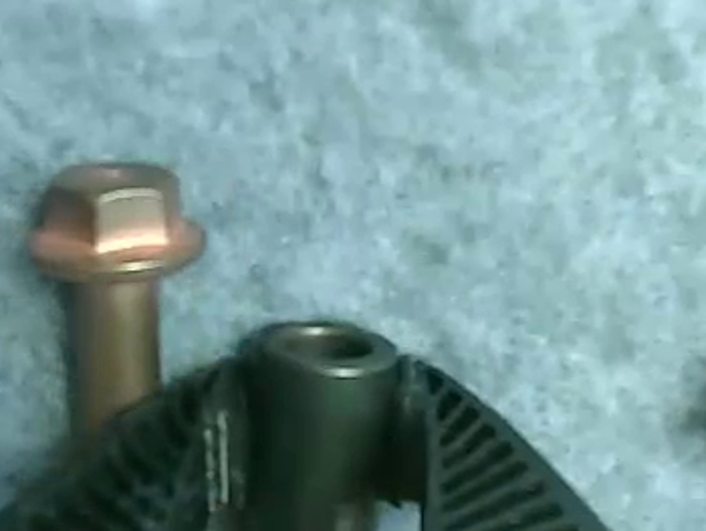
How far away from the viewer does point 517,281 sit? Maybe 120 mm.
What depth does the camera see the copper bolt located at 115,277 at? 106 mm.
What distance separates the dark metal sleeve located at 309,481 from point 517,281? 37 mm or so.
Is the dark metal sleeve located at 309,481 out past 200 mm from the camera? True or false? False.
